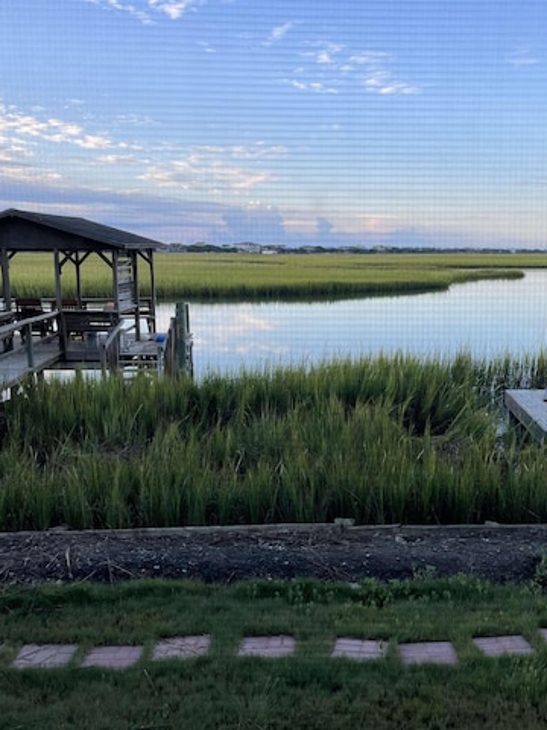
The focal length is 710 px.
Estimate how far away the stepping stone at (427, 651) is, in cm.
269.9
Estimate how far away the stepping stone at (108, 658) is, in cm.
267.8
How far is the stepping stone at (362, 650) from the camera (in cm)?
273.2
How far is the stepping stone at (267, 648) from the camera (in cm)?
277.7
